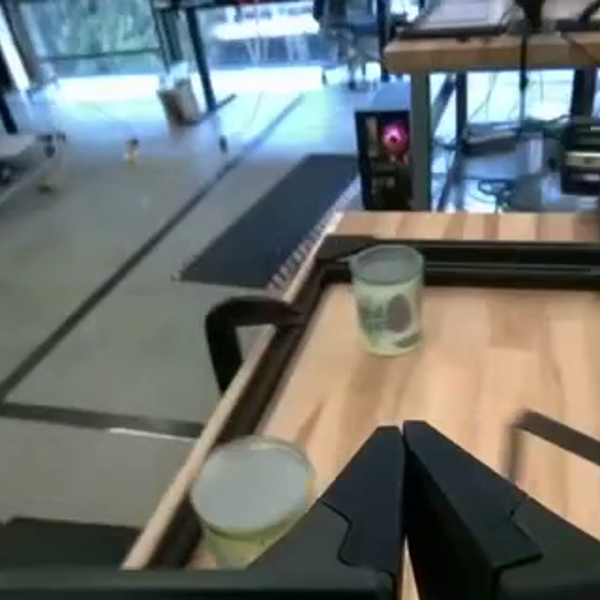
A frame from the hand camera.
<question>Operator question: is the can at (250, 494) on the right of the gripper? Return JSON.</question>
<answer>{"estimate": false}</answer>
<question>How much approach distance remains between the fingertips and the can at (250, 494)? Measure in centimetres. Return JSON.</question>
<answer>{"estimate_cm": 18.4}</answer>
